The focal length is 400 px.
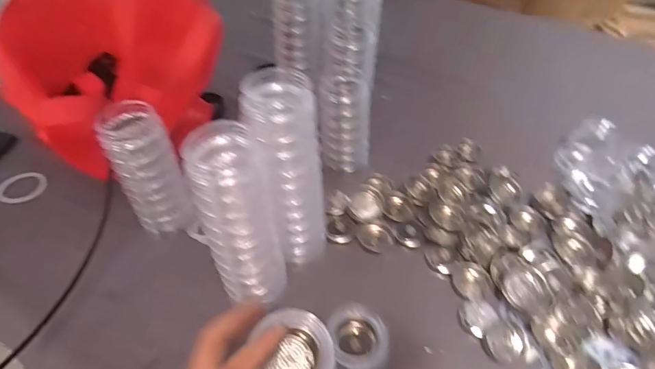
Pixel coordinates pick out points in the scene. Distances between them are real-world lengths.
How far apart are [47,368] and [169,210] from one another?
0.197 meters

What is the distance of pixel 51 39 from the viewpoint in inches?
18.58

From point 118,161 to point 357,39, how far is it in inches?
13.91

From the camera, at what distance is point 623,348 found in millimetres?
419

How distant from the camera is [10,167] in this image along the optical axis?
0.623m

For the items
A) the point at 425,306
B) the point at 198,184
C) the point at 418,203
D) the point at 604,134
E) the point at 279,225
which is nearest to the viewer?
the point at 198,184

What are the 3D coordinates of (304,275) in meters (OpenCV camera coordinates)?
(-0.027, 0.108, 0.483)

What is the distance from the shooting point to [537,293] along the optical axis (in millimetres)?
442

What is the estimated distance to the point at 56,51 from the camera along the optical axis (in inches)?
19.07

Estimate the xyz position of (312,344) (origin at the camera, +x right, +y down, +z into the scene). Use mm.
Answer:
(-11, 118, 298)

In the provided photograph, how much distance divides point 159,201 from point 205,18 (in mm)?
225

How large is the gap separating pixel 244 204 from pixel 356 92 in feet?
0.843

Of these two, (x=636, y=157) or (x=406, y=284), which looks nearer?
(x=406, y=284)

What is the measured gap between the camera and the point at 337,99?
54.3cm

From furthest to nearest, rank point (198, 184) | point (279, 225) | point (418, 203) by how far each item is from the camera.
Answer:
point (418, 203) > point (279, 225) > point (198, 184)

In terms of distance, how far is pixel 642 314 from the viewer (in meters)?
0.419

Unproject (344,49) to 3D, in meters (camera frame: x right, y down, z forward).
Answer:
(0.025, -0.190, 0.569)

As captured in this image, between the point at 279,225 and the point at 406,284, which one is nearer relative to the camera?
the point at 279,225

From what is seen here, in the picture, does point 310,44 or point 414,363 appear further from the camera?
point 310,44

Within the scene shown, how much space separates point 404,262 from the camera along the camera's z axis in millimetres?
499

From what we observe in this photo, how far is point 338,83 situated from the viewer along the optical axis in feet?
1.798

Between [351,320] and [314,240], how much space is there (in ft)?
0.345

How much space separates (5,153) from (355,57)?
565mm
